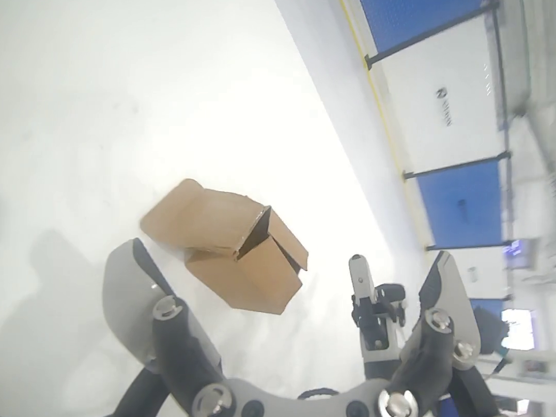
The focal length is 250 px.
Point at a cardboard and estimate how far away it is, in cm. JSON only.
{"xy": [245, 256], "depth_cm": 21.7}
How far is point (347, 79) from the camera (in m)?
2.22
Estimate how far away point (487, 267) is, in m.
4.03
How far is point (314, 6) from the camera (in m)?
1.83
